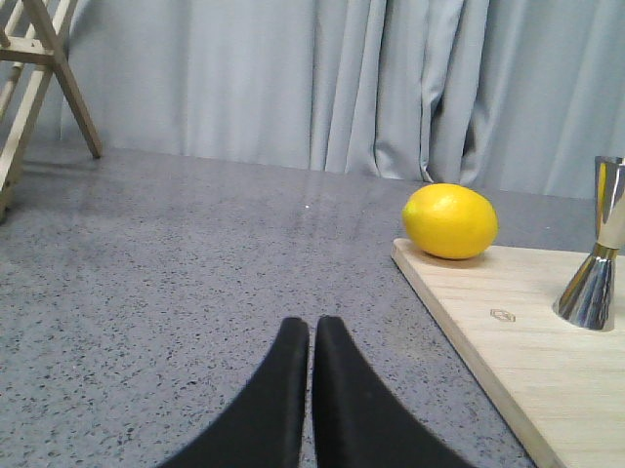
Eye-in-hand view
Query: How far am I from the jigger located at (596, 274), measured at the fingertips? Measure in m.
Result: Around 0.296 m
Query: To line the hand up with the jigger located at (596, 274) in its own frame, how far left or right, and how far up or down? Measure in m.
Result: 0.200 m to the right / 0.086 m down
